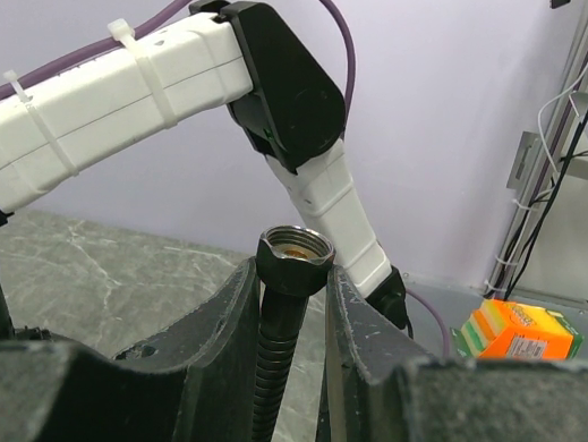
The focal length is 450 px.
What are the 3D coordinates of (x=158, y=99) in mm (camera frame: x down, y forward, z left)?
(-80, 294, 89)

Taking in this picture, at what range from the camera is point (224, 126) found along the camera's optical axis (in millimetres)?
800

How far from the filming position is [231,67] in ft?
1.006

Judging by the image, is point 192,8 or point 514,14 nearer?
point 192,8

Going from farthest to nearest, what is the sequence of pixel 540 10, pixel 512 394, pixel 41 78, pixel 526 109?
pixel 526 109, pixel 540 10, pixel 41 78, pixel 512 394

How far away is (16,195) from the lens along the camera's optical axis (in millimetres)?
269

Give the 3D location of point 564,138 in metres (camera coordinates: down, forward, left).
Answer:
(-0.131, 0.681, -0.431)

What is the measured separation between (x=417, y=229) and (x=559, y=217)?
29.4 centimetres

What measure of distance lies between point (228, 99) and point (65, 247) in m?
0.564

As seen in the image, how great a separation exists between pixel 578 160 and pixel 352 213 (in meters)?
0.500

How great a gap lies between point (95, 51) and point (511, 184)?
27.77 inches

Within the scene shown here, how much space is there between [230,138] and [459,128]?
1.329ft

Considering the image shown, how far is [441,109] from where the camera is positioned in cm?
75.0

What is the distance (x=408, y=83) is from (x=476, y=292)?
406 millimetres

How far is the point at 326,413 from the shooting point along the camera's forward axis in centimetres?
49.5

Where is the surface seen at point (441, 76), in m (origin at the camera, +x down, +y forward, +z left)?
(-0.243, 0.732, -0.248)

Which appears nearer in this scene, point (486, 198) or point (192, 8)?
point (192, 8)

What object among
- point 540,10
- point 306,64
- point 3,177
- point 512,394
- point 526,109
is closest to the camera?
point 512,394

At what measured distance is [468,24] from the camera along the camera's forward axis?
0.700 meters

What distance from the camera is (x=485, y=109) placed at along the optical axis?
742 millimetres

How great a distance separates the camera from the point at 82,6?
2.505 ft

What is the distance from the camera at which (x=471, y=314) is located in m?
0.674
